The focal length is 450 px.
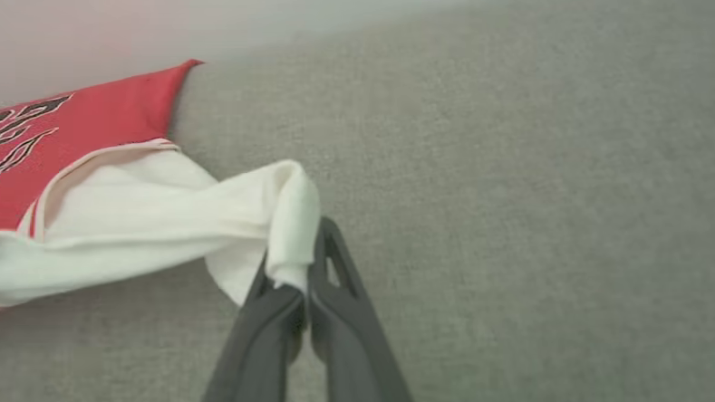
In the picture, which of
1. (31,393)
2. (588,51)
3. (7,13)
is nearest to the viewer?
(31,393)

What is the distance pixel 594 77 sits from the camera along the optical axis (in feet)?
0.748

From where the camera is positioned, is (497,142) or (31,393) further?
(497,142)

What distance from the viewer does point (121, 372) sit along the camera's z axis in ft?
0.520

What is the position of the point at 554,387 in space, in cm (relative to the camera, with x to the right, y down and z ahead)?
(6.2, 6.0, 14.6)

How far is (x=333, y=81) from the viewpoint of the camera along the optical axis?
9.82 inches

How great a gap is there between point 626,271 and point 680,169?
5.6cm

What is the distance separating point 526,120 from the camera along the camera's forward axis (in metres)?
0.214

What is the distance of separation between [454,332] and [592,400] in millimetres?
45

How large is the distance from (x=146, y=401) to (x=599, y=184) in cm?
19.6

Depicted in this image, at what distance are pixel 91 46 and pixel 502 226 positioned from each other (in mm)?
429

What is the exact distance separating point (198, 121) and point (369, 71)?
10.1 cm

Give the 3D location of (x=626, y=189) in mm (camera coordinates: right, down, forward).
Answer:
(106, -4, 187)

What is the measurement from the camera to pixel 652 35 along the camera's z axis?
9.65 inches

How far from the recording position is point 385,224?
0.187m

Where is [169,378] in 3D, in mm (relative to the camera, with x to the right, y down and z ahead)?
(-70, 66, 156)

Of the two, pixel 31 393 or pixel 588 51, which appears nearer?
pixel 31 393

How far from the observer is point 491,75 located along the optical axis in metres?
0.237

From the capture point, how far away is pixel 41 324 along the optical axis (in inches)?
6.84

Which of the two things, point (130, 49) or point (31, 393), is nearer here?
point (31, 393)

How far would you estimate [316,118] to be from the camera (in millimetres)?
232

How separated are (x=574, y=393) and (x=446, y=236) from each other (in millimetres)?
67

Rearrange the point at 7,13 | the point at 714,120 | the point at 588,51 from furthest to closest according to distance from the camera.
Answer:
the point at 7,13 > the point at 588,51 > the point at 714,120
